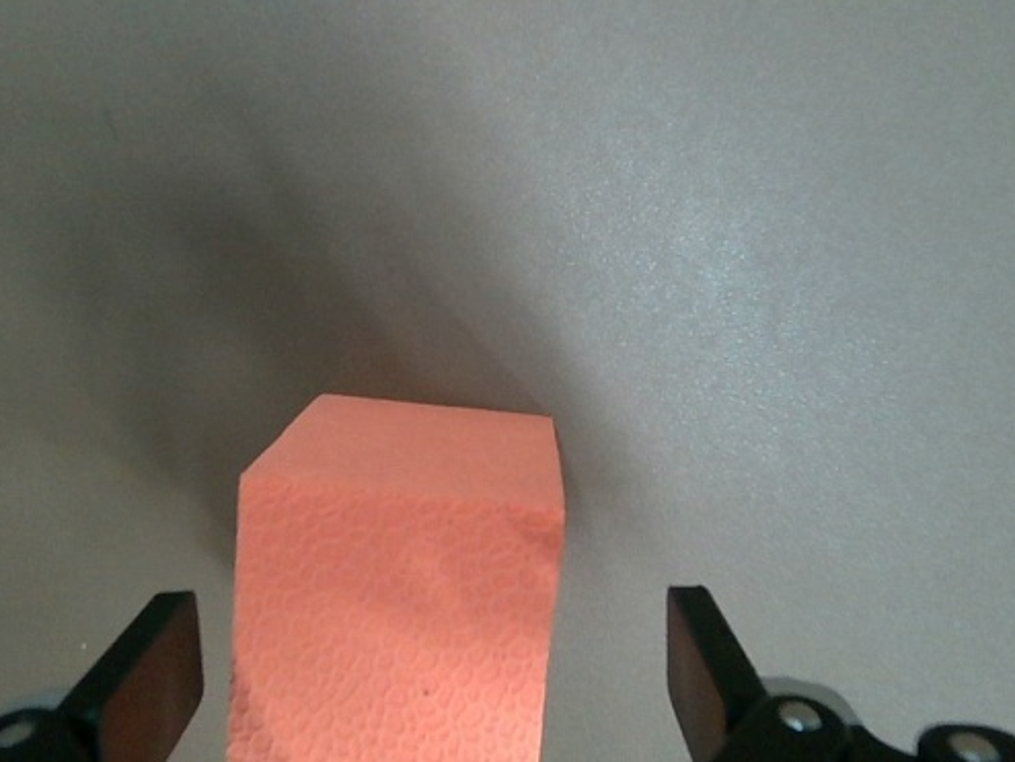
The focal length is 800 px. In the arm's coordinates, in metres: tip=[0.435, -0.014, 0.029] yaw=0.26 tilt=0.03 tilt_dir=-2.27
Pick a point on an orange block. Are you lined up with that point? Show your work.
Orange block: pixel (403, 526)
Going straight down, the gripper lands at: (435, 598)
Error right in the picture ~ -0.003 m
Error up in the picture ~ 0.026 m
Picture right, in the arm's axes = (cos(yaw), sin(yaw)) = (cos(0.26), sin(0.26)) = (0.966, 0.257)
Picture up, in the arm's axes = (-sin(yaw), cos(yaw)) = (-0.257, 0.966)
Move = error right * picture right + error up * picture up = -0.003 * (0.966, 0.257) + 0.026 * (-0.257, 0.966) = (-0.010, 0.024) m
Goal = tip + move = (0.435, -0.014) + (-0.010, 0.024) = (0.425, 0.010) m
Length of the move = sqrt((-0.010)**2 + 0.024**2) = 0.026 m
Lined up (within 0.02 m)? 0.026 >= 0.02, so no
